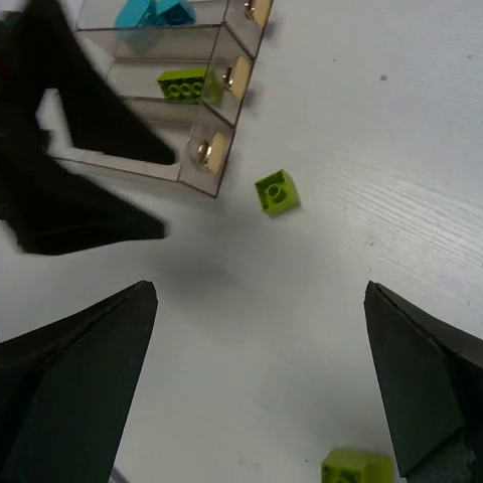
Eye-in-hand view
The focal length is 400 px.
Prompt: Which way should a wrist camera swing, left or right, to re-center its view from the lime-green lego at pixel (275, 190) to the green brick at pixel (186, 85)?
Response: left

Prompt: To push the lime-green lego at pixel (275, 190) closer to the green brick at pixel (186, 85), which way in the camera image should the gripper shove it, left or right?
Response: left

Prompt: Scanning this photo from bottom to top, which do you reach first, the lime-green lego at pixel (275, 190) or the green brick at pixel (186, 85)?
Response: the lime-green lego

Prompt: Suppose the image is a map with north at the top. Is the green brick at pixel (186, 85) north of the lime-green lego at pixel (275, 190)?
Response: yes

